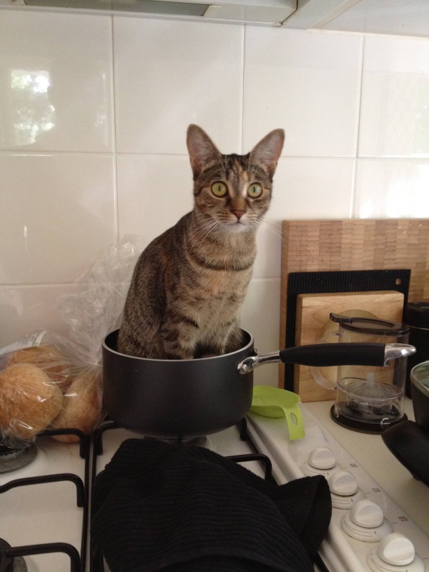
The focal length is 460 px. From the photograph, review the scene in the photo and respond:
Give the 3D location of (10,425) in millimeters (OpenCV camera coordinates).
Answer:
(-333, 227, 752)

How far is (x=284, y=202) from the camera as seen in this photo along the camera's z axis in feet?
3.32

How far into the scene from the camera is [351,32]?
973 millimetres

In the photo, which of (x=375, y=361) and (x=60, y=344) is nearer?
(x=375, y=361)

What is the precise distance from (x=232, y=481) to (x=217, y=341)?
1.23 ft

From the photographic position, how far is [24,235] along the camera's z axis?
929mm

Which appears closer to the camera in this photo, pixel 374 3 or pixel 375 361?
pixel 375 361

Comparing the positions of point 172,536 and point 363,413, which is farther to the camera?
point 363,413

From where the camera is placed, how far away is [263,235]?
101cm

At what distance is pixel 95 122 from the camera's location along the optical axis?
91 cm

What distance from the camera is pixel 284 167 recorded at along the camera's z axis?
3.27ft

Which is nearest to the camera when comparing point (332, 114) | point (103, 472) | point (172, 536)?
point (172, 536)

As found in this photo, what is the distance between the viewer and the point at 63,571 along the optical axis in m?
0.54

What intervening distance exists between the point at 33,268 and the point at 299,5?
71 cm

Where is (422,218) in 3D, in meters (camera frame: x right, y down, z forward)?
(0.48, -0.15, 1.05)

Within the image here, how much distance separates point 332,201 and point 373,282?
0.67 feet

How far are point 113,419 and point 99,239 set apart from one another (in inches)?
14.9

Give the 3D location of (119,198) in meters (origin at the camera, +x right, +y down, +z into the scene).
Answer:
(-0.19, -0.18, 0.95)

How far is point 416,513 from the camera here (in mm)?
619

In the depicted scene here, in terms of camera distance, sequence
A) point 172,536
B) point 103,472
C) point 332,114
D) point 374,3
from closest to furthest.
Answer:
point 172,536
point 103,472
point 374,3
point 332,114

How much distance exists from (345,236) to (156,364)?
532 mm

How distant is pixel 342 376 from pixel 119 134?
26.2 inches

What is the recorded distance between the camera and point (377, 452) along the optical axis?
2.54 feet
